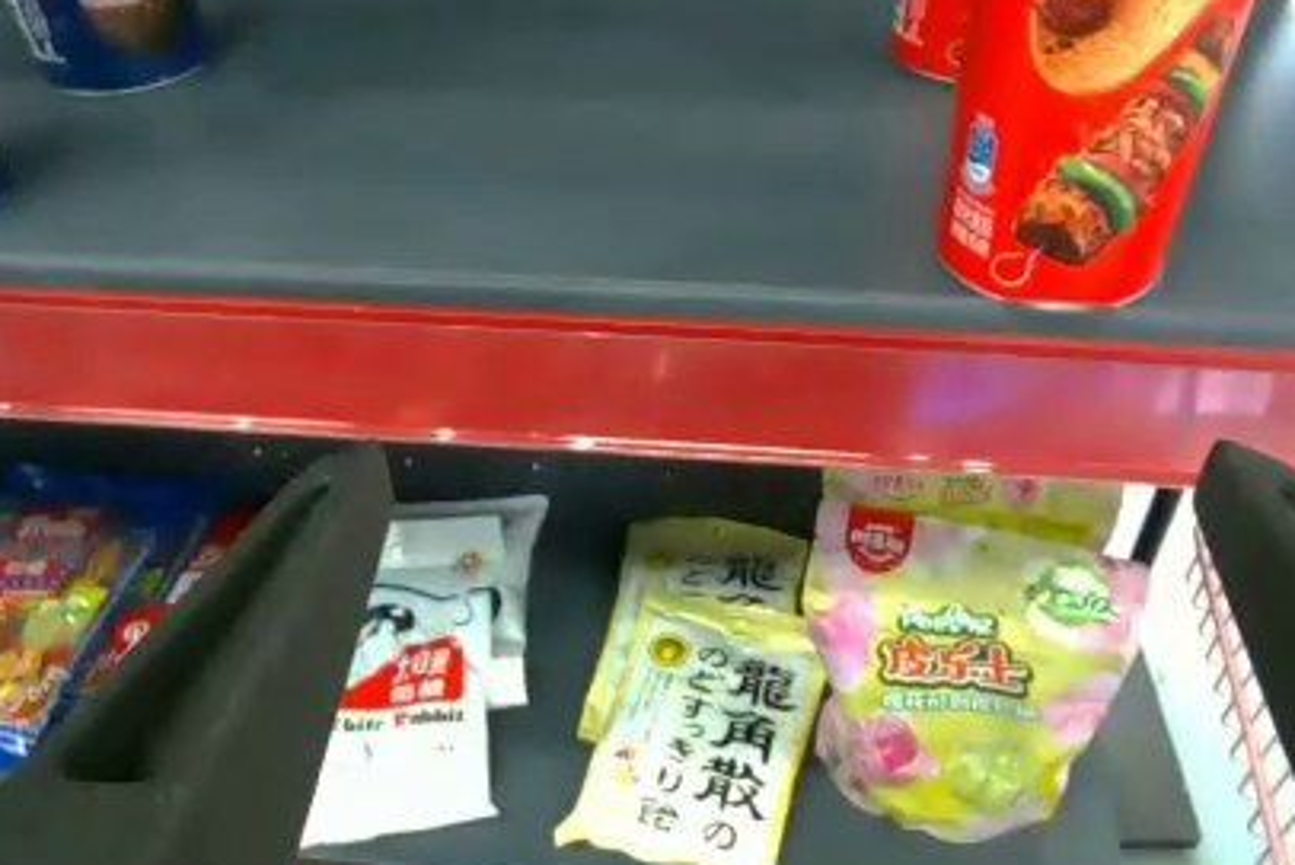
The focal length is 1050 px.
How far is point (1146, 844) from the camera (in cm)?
111.2
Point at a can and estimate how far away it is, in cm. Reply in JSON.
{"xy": [1111, 17], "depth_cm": 23.6}
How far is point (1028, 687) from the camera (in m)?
0.548
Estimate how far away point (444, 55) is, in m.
0.437
